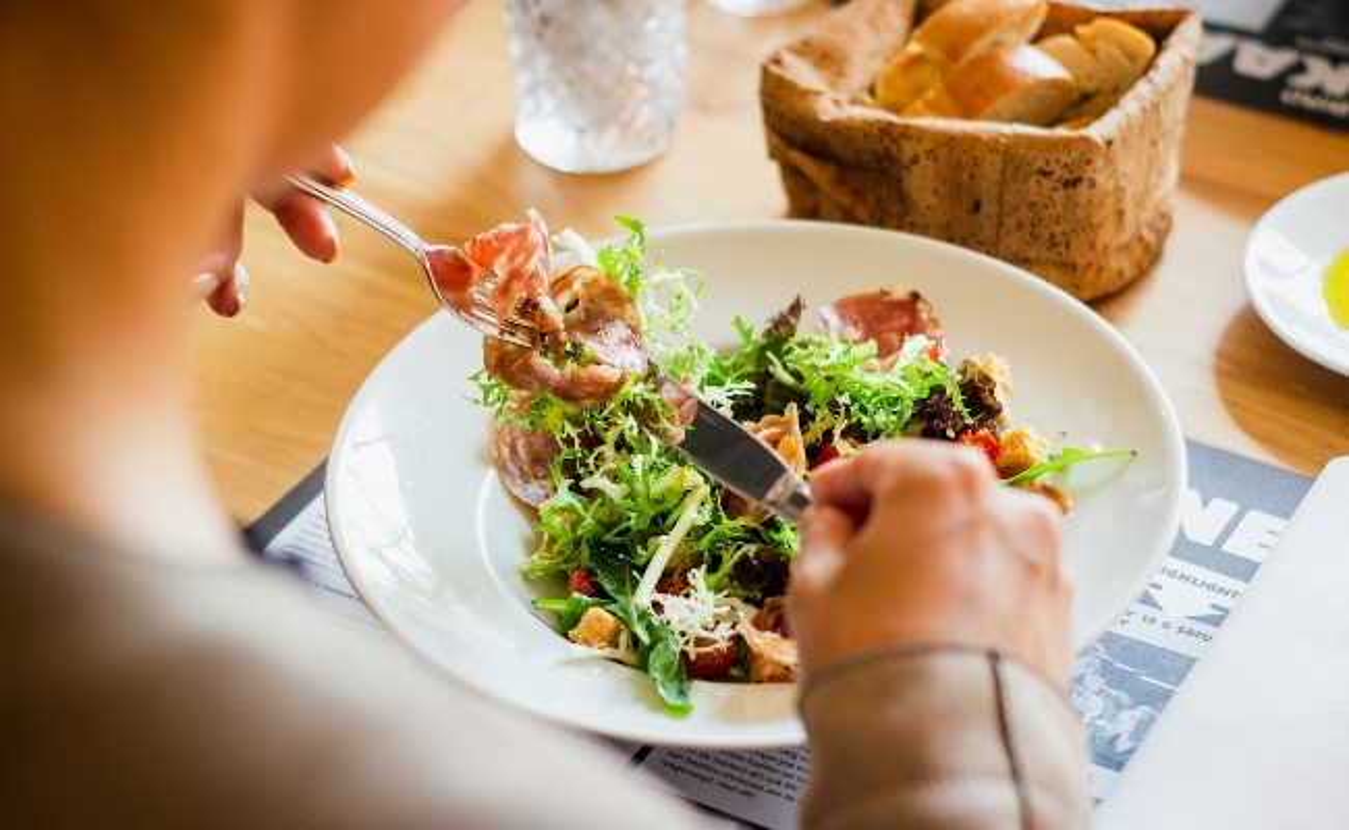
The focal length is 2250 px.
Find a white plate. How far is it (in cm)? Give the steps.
Location: (482, 540)
Edges: (339, 552), (1154, 378)
Size in the image = √((1154 − 339)² + (552 − 378)²) = 833 px
Actual size ≈ 28.5 cm
Distance from the camera = focal length × actual size / size in the image = 2250 × 28.5 / 833 = 77.0 cm
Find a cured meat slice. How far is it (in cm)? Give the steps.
Location: (586, 328)
Edges: (511, 386), (634, 306)
Size in the image = √((634 − 511)² + (386 − 306)²) = 147 px
Actual size ≈ 4.8 cm
Distance from the camera = focal length × actual size / size in the image = 2250 × 4.8 / 147 = 73.5 cm
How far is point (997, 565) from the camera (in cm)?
57.5
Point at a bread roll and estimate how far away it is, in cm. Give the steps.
Location: (1001, 90)
Edges: (905, 108), (1071, 81)
Size in the image = √((1071 − 905)² + (108 − 81)²) = 168 px
Actual size ≈ 6.7 cm
Distance from the camera = focal length × actual size / size in the image = 2250 × 6.7 / 168 = 89.7 cm
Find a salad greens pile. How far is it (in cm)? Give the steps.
Location: (669, 501)
Edges: (536, 604), (926, 339)
Size in the image = √((926 − 536)² + (604 − 339)²) = 472 px
Actual size ≈ 16.0 cm
Distance from the camera = focal length × actual size / size in the image = 2250 × 16.0 / 472 = 76.3 cm
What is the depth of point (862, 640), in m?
0.558
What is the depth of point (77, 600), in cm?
43.3
